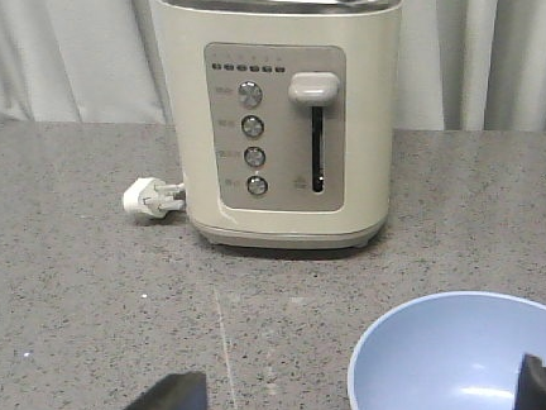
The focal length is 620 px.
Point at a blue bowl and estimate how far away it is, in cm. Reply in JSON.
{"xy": [435, 366], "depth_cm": 33.8}
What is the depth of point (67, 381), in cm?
34.9
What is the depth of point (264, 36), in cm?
35.6
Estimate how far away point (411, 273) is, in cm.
44.2
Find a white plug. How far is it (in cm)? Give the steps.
Position in the image: (151, 198)
Edges: (152, 216), (157, 178)
Size in pixels = sqrt((157 - 152)**2 + (216 - 178)**2) = 38 px
Real size ~ 3.0 cm
Depth = focal length * real size / size in pixels = 620 * 3.0 / 38 = 48.9 cm
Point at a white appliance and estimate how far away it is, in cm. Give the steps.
Position in the image: (279, 77)
Edges: (175, 118), (392, 118)
Size in pixels = 392 - 175 = 217 px
Real size ~ 13.9 cm
Depth = focal length * real size / size in pixels = 620 * 13.9 / 217 = 39.7 cm
